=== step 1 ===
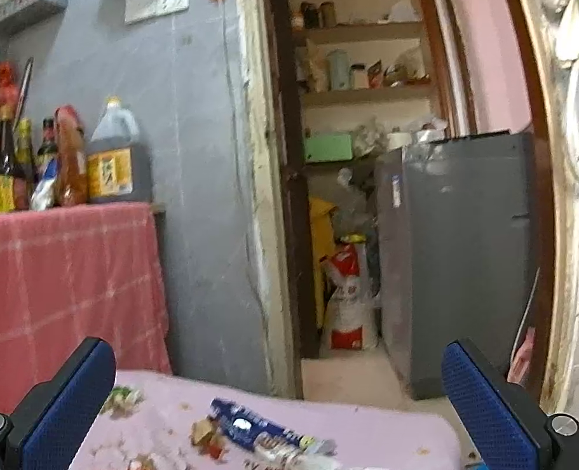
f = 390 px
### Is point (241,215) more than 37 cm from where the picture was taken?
yes

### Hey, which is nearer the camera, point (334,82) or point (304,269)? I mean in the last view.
point (304,269)

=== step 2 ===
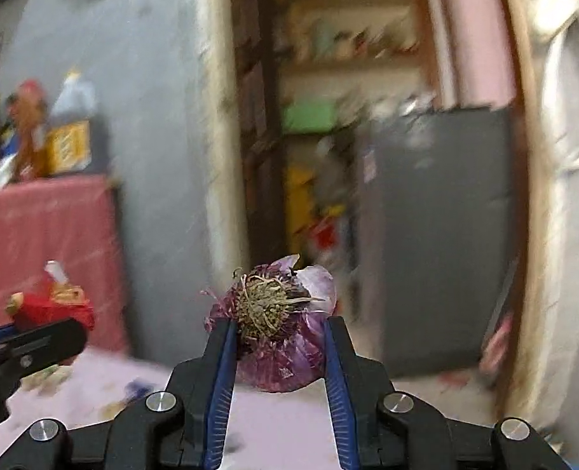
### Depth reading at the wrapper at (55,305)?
14.5 cm

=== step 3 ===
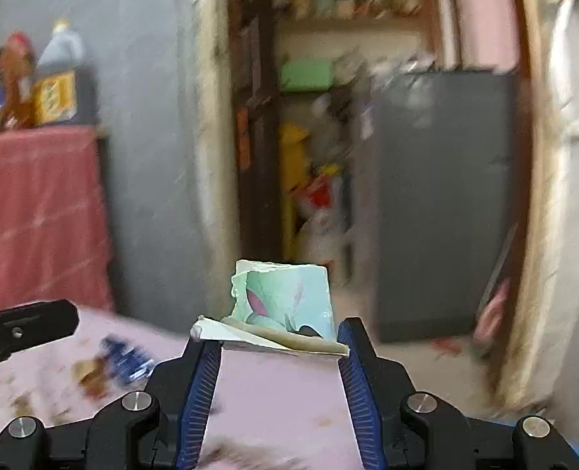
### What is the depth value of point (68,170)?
60.6 cm

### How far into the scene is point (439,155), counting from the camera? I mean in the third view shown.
103.6 cm

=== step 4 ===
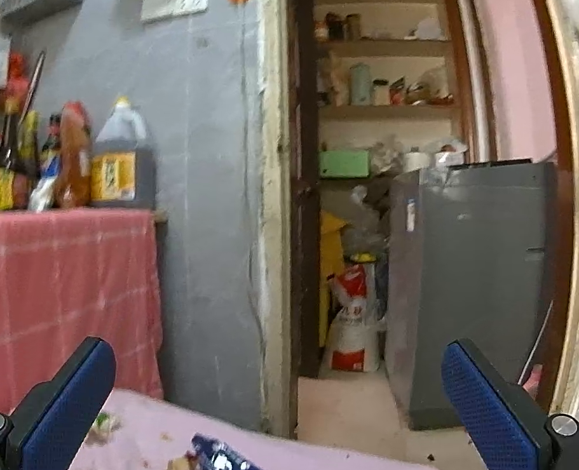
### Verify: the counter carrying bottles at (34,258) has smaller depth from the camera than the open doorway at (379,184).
yes

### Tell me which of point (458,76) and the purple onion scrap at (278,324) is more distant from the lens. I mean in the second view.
point (458,76)

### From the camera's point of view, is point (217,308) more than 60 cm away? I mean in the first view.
yes

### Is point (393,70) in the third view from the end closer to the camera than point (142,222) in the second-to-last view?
no

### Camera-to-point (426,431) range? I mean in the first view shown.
36.7 cm

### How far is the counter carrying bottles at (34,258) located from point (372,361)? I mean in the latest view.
148.5 cm

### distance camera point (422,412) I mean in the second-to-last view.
7.3 cm

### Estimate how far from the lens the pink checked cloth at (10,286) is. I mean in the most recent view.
37.4 cm

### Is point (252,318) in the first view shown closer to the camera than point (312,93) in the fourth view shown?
yes

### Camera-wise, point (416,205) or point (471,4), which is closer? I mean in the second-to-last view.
point (416,205)

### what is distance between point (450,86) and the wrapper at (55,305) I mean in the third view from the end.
197.6 cm

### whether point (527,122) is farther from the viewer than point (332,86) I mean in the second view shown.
no

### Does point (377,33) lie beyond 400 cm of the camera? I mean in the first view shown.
no

